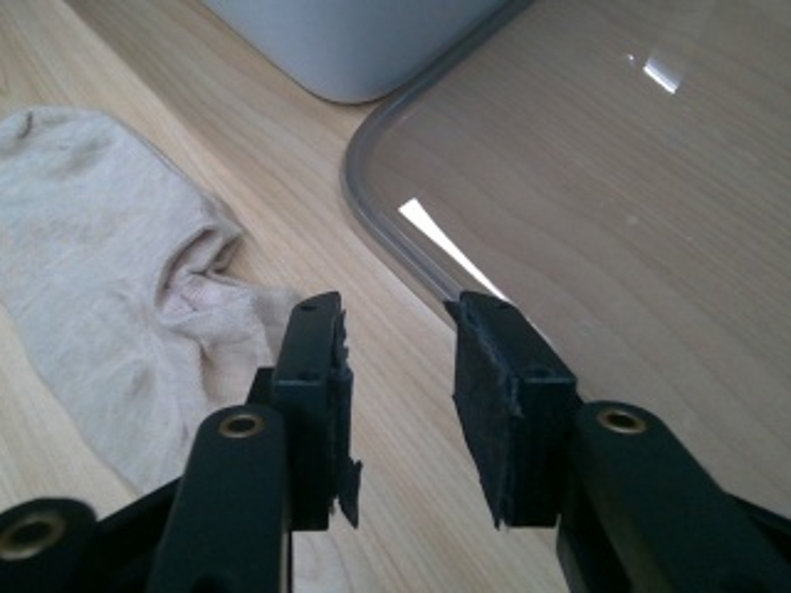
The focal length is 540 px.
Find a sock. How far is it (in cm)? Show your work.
Pixel: (97, 290)
Endpoints: (25, 349), (213, 196)
Size in the image = √((213 − 25)² + (349 − 196)²) = 242 px
Actual size ≈ 9.0 cm
Depth = focal length × actual size ÷ size in the image = 540 × 9.0 ÷ 242 = 20.1 cm
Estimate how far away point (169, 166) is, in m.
0.21
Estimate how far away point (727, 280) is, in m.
0.17
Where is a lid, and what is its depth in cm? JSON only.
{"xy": [671, 211], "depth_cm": 18.0}
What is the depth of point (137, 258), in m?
0.20
